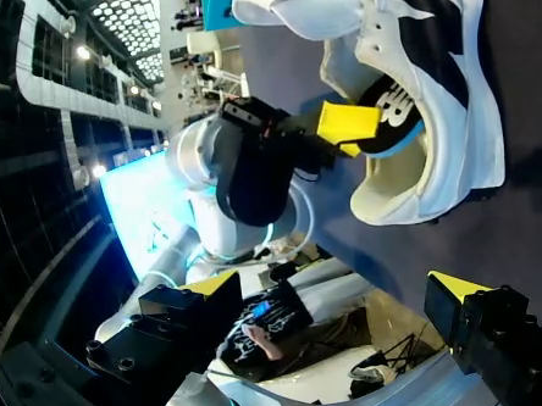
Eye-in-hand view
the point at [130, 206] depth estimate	66.6 in.
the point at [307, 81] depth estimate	16.6 in.
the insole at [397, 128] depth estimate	5.4 in.
